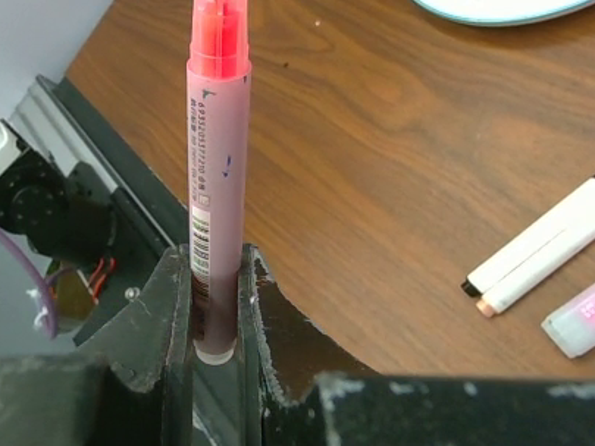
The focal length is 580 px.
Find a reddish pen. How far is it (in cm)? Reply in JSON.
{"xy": [218, 65], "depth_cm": 9.5}
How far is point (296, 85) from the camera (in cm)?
47.6
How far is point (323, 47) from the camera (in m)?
0.471
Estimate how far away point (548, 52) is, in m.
0.356
